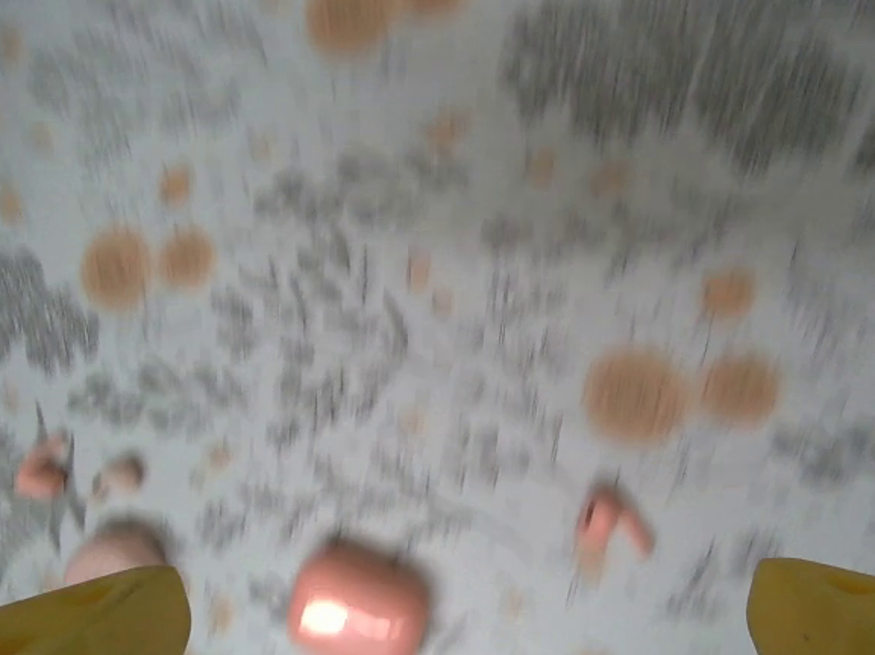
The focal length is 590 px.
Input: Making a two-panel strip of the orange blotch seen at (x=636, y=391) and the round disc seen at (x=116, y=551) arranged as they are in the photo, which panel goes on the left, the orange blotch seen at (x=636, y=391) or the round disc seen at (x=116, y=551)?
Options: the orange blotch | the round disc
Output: the round disc
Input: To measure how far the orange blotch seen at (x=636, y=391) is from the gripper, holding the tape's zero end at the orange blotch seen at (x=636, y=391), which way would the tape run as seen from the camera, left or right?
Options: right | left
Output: left
